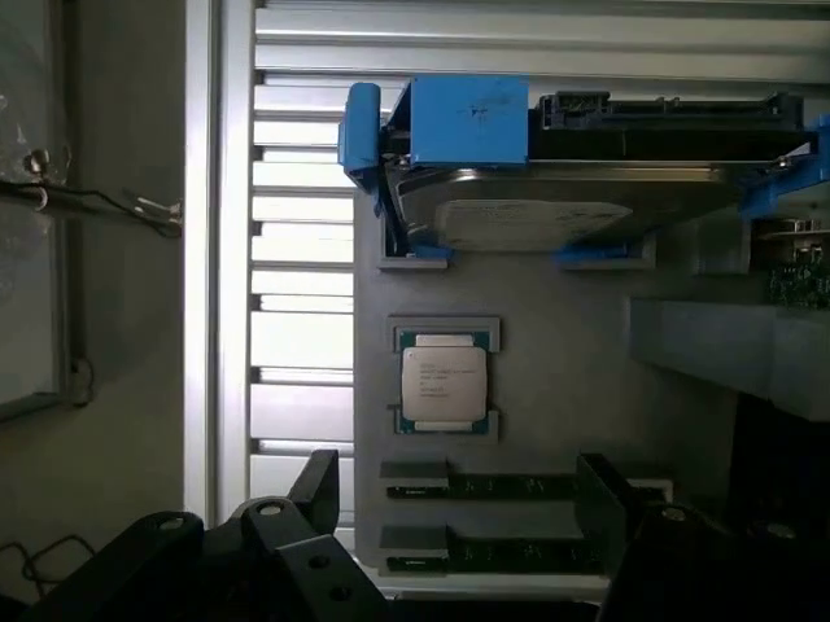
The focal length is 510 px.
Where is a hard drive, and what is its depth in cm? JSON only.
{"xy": [569, 215], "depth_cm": 16.7}
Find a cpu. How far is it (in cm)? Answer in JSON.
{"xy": [445, 377], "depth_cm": 25.7}
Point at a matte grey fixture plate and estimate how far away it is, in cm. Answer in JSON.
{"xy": [569, 388], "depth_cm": 26.9}
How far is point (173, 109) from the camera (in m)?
1.076
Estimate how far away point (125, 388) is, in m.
1.124
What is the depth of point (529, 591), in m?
0.263
